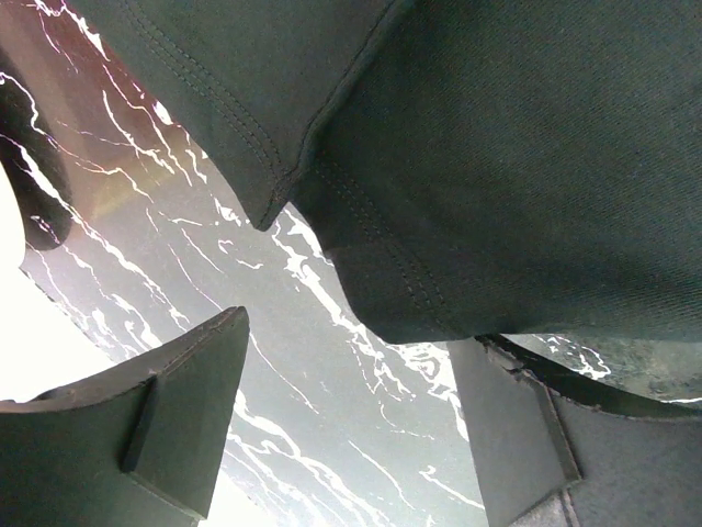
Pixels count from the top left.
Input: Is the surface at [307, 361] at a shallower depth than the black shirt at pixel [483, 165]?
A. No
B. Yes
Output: A
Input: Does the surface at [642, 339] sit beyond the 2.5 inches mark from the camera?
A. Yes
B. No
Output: A
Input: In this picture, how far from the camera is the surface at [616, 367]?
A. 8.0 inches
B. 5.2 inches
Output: B
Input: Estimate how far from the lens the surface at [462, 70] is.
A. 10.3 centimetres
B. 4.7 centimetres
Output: A
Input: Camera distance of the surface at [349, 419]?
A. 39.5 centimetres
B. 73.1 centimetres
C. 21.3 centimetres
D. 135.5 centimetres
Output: C
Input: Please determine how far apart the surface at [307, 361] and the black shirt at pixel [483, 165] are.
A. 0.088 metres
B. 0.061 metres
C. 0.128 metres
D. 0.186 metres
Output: C
